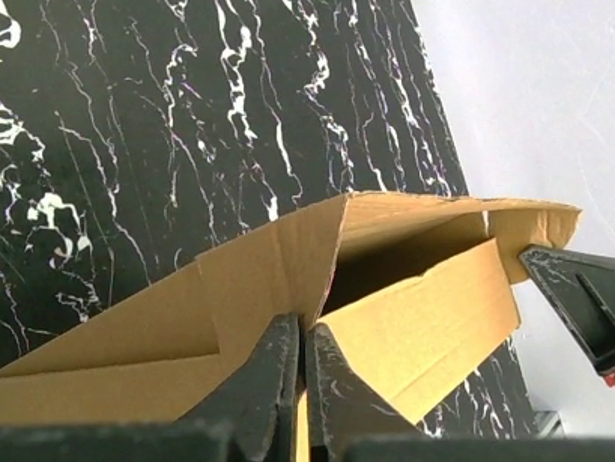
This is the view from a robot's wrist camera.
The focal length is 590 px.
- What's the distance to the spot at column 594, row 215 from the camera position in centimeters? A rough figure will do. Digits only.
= 76
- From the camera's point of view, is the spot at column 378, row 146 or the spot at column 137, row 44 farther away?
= spot at column 378, row 146
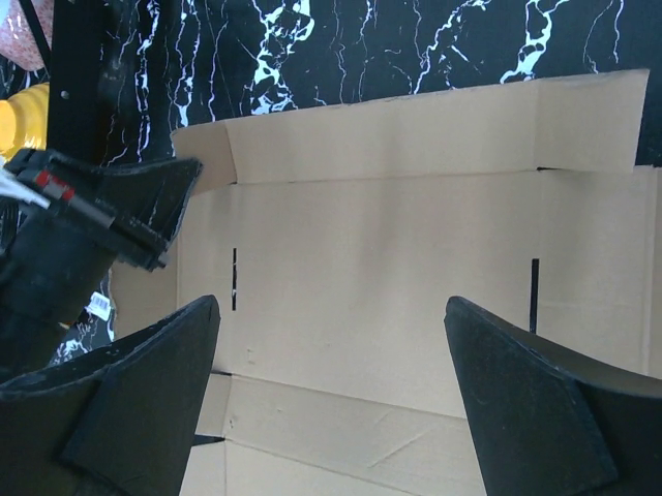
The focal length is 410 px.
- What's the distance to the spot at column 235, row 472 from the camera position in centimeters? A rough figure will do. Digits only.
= 38
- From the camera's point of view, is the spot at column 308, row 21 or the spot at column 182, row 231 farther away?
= spot at column 182, row 231
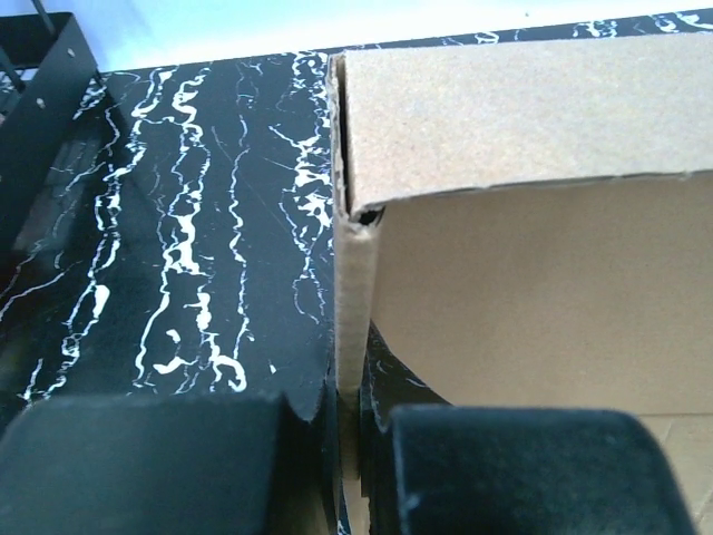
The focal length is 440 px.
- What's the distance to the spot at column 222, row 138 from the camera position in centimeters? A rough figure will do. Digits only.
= 40
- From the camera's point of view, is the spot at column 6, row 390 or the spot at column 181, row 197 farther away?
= spot at column 181, row 197
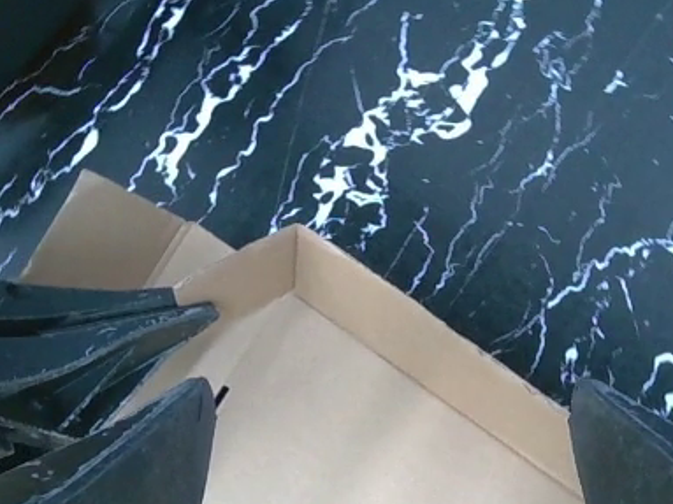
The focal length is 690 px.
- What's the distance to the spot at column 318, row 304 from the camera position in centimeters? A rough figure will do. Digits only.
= 36
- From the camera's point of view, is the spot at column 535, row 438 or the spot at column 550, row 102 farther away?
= spot at column 550, row 102
